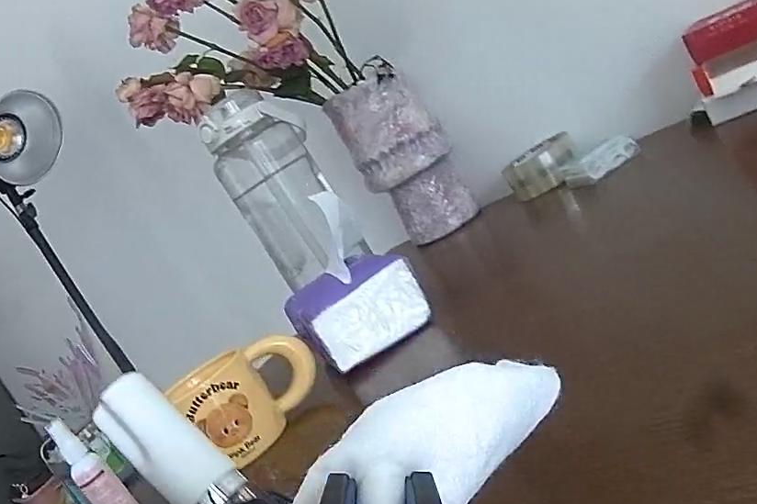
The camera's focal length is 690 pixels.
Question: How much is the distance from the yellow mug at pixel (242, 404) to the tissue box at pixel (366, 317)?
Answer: 5.0 inches

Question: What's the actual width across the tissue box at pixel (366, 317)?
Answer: 2.9 inches

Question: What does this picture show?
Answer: A tilted view of a dark brown tabletop holding everyday items, with a white cloth-like object at the gripper in the foreground.

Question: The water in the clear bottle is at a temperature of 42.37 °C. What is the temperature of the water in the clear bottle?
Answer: 42.37 °C

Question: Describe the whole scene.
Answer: A dark brown table stands against a pale wall, seen at a tilt, with a yellow bear mug, a purple and white pack of tissues, a clear bottle and a textured vase of pink flowers on it. A lamp and several bottles are at the left, while a roll of tape and some red and white items sit toward the back right. At the bottom, the dark tips of a gripper are at a soft white object.

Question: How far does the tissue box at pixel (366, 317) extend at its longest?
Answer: 4.0 inches

